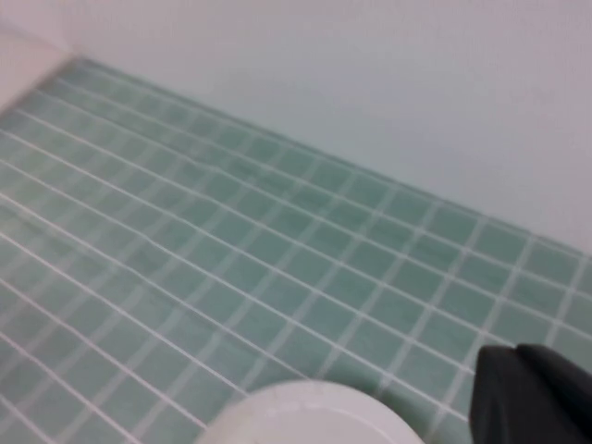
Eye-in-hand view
Looking through the camera, the spot at <380, 18> is about 47.4 centimeters away.
In camera coordinates, the spot at <218, 253> has a depth of 58.2 centimeters.
In camera coordinates, the spot at <51, 227> has a depth of 63.0 centimeters.
Straight-line distance, the spot at <296, 53> to the spot at <380, 18>: 11.2 centimeters.
Seen from the camera, the spot at <329, 389> lies at a depth of 45.7 centimeters.
Along the camera's viewing axis, the spot at <97, 286> is 56.6 centimeters out.
The range from the camera to the spot at <296, 53> is 56.2 centimeters.
